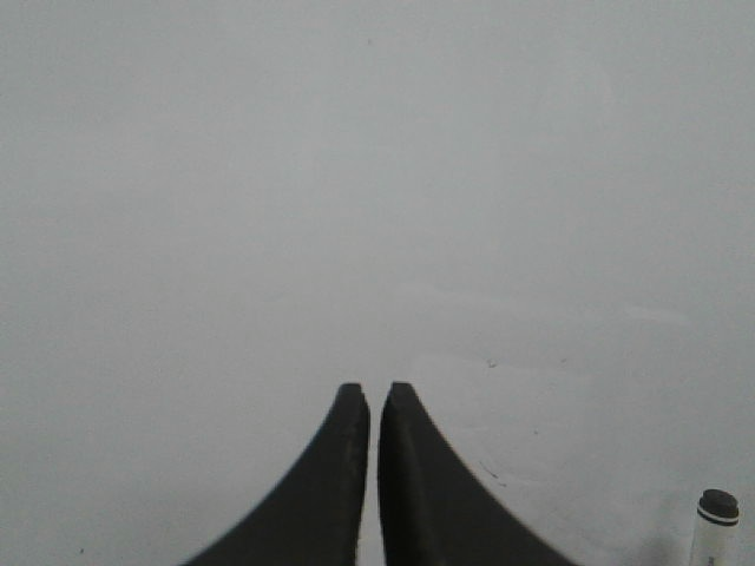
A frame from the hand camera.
Lining up with the marker at pixel (722, 547) — what's the left/right and up/down move for the gripper in millimeters? Count right and up as positive.
Answer:
(158, -144)
how far forward must the claw go to be level with the marker at pixel (722, 547)
In millimeters, please.
Answer:
103
